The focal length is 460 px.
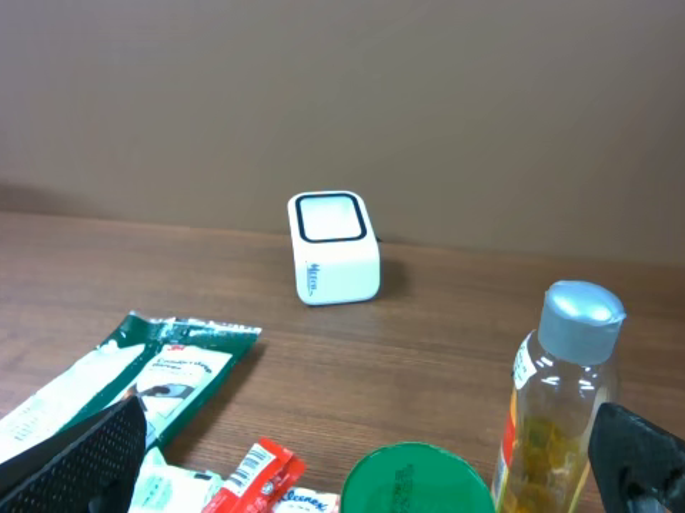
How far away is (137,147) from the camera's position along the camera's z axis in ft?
2.153

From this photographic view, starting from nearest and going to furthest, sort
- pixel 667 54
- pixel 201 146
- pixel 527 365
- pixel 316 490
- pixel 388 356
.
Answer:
pixel 527 365, pixel 316 490, pixel 388 356, pixel 667 54, pixel 201 146

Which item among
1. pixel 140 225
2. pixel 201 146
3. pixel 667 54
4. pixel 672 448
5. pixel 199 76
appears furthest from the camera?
pixel 140 225

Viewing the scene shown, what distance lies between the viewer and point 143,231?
2.221 ft

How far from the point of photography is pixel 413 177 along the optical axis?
1.927 ft

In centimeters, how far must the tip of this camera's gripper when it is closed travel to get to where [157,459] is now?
24.1

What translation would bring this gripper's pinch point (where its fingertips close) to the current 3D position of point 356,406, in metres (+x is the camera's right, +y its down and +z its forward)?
(0.006, 0.081, 0.261)

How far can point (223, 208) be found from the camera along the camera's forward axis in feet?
2.199

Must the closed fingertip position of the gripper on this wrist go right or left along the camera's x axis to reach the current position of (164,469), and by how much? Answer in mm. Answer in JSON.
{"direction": "left", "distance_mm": 110}

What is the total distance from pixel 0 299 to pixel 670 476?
1.977ft

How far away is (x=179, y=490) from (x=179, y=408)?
0.070 m

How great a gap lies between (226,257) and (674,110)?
54.9cm

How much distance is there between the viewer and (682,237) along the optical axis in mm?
544

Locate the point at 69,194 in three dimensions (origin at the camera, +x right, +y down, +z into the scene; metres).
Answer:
(-0.412, -0.094, 0.719)

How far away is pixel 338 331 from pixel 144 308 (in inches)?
8.08

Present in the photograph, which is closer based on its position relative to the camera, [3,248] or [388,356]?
[388,356]

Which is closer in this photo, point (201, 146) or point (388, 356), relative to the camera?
point (388, 356)

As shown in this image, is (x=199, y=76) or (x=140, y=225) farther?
(x=140, y=225)

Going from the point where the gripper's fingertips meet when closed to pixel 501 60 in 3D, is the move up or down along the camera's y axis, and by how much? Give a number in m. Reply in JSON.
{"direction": "up", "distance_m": 0.253}

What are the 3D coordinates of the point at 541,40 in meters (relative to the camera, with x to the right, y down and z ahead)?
(0.216, -0.234, 0.486)

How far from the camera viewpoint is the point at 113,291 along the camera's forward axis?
52.3cm

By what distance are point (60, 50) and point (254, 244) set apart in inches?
13.90

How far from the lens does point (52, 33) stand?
0.607m

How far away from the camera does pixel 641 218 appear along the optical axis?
1.792 feet

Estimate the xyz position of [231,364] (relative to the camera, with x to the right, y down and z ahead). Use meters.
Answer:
(-0.089, 0.088, 0.382)

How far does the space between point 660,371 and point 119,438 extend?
437mm

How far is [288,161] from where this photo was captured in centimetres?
61.6
